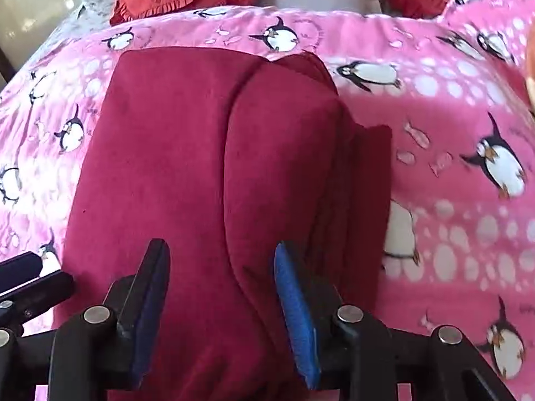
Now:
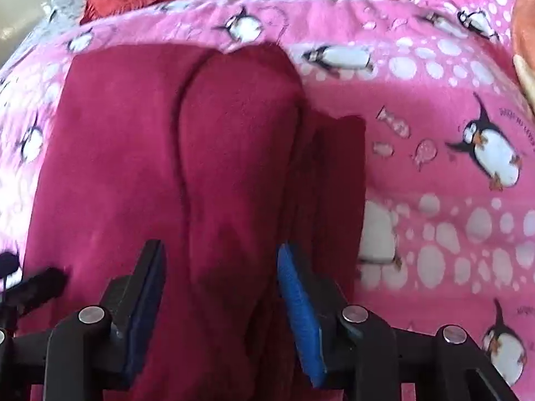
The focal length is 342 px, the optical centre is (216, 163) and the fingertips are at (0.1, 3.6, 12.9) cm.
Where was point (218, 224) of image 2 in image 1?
[258, 221]
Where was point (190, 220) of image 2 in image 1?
[231, 216]
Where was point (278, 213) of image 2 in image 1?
[314, 211]
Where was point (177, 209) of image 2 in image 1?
[218, 205]
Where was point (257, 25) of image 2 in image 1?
[293, 36]
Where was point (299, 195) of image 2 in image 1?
[337, 194]
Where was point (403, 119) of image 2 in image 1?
[424, 131]
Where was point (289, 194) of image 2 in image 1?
[328, 193]
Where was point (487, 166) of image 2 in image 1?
[497, 178]
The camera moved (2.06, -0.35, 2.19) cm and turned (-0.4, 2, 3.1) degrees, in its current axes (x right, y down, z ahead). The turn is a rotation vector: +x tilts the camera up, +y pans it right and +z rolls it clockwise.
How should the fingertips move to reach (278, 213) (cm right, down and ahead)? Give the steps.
In image 1: (314, 211)
Lens distortion: too large to triangulate
Depth ≈ 14.4 cm
Right of the camera = (x - centre x) * depth / focal length = (278 - 216) * 14.4 / 342 = 2.6 cm
Down from the camera = (y - centre y) * depth / focal length = (213 - 163) * 14.4 / 342 = 2.1 cm
From the fingertips = (right, down, depth) - fingertips = (2.6, 2.1, 14.4) - (0.1, 3.6, 12.9) = (2.5, -1.5, 1.5) cm
If I closed now, would that point be between the fingertips? no
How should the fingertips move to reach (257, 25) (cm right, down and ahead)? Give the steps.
In image 1: (293, 36)
Lens distortion: too large to triangulate
Depth ≈ 30.2 cm
Right of the camera ≈ 3.9 cm
Down from the camera ≈ -13.1 cm
From the fingertips = (right, down, depth) - fingertips = (3.9, -13.1, 30.2) - (0.1, 3.6, 12.9) = (3.8, -16.7, 17.3) cm
If I closed now, would that point be between the fingertips? no
